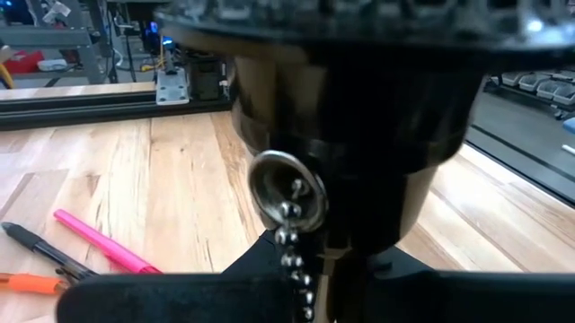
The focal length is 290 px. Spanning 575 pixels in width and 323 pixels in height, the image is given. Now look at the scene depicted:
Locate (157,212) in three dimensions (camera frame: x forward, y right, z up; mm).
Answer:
(285, -130, -48)

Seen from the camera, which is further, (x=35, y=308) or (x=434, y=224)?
(x=434, y=224)

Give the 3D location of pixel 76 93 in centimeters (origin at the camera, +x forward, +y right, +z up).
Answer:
(49.7, -36.9, 12.1)

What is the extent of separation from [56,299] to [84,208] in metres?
0.098

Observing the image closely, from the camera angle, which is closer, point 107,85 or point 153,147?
point 153,147

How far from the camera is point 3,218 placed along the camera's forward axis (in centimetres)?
26.7

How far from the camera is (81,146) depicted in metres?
0.373

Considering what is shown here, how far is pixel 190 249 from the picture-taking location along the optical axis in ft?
0.819

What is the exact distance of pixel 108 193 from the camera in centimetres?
30.3

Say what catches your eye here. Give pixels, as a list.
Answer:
- small beaded metal pull chain [292,235]

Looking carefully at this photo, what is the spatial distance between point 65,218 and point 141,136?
0.163 m

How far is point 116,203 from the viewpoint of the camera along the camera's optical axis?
0.291m

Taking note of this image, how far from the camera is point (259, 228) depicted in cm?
27.3

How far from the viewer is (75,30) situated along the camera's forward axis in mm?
1547

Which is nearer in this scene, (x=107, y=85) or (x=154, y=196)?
(x=154, y=196)

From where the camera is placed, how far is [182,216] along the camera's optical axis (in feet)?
0.922

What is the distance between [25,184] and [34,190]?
0.060 feet

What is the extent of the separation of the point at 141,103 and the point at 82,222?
24.8 centimetres
